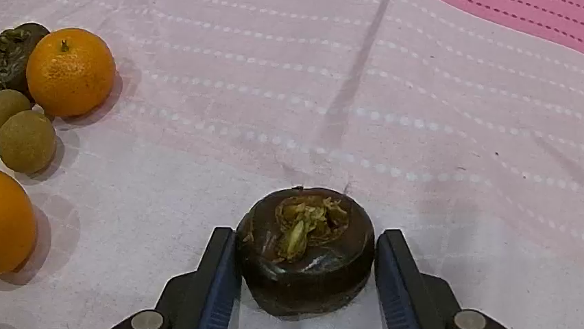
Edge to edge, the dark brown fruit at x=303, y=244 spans 3.6 centimetres.
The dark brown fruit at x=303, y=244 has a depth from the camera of 10.5 centimetres.
